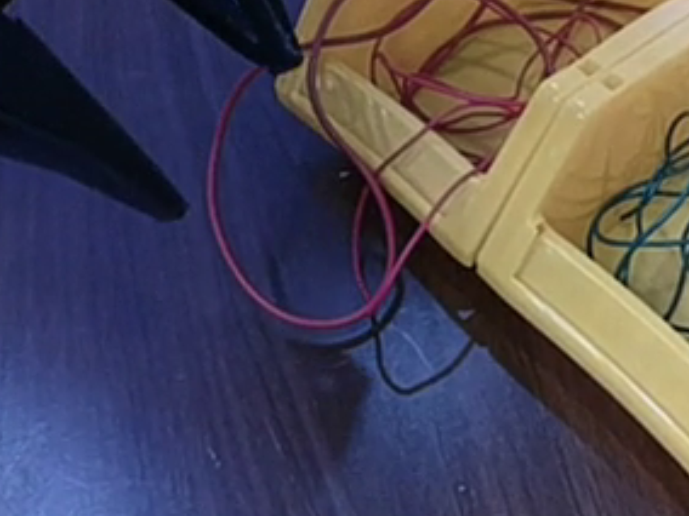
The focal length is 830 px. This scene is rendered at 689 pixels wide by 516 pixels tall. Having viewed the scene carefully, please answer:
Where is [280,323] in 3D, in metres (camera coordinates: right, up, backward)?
(-0.024, -0.024, -0.305)

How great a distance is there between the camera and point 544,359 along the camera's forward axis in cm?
28.0

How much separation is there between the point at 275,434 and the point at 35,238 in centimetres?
15.2

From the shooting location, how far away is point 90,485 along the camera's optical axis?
27.9cm

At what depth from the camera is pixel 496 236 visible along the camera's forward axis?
265 millimetres

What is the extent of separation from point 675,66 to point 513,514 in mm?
156

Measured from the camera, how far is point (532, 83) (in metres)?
0.35

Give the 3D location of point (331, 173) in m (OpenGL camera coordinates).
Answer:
(-0.006, 0.035, -0.344)

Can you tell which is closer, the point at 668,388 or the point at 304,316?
the point at 668,388

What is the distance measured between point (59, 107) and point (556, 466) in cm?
18.6

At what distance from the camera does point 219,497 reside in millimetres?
270

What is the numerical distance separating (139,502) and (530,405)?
13.9cm

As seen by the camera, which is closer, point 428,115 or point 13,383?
point 13,383

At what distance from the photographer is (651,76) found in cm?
24.5

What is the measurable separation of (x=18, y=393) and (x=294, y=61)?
0.567 feet

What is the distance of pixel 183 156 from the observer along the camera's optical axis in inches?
14.35

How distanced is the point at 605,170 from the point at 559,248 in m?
0.03

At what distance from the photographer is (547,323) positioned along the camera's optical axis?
0.26 meters

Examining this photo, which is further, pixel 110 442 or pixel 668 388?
pixel 110 442

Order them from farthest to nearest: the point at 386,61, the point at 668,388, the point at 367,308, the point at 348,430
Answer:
the point at 386,61
the point at 367,308
the point at 348,430
the point at 668,388

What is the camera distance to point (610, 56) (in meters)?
0.25

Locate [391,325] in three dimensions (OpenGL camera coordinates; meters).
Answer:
(0.017, -0.025, -0.298)

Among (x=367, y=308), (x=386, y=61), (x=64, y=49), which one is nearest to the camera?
(x=367, y=308)
